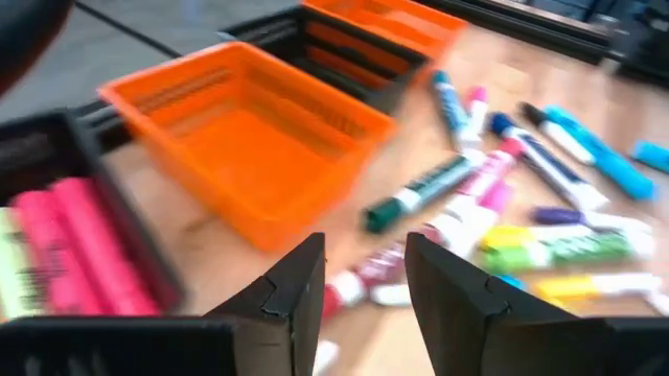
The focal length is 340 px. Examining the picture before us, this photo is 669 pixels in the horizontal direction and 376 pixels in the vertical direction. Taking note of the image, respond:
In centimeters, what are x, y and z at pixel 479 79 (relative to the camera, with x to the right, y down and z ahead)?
(16.7, -13.1, 39.5)

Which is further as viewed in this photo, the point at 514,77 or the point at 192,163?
the point at 514,77

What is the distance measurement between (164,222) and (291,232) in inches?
3.36

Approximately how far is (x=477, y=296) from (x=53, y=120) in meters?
0.233

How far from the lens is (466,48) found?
17.88 inches

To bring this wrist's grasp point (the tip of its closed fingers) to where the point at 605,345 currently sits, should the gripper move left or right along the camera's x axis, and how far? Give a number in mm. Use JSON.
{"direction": "right", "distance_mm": 20}

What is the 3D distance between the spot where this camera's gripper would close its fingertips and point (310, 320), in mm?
37

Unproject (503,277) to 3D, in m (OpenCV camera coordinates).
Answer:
(0.102, 0.053, 0.207)

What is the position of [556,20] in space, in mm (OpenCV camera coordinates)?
(360, -280, 547)

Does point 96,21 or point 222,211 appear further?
point 96,21

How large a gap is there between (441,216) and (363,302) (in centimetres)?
7.9

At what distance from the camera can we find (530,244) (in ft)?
0.701

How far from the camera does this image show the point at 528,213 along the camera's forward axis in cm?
25.3

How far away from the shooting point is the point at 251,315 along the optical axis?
0.058 m

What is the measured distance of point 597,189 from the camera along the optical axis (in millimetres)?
282

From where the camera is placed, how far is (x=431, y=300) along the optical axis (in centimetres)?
8.4

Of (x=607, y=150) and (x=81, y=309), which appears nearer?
(x=81, y=309)

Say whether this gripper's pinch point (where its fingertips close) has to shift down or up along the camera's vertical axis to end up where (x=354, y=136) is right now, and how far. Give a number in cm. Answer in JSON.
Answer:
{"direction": "up", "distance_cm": 5.7}

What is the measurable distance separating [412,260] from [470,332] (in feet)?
0.106

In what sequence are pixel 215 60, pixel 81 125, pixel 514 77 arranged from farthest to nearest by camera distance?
pixel 514 77 → pixel 215 60 → pixel 81 125

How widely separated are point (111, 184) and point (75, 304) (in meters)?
0.058

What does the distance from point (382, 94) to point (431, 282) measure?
0.189 metres

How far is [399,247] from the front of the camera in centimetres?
19.9

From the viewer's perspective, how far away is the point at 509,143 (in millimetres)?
291

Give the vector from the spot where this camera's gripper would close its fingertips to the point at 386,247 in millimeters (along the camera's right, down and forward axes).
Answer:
(22, 17, 108)

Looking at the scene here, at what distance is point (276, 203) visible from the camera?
0.230 m

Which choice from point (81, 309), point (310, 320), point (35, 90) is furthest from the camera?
point (35, 90)
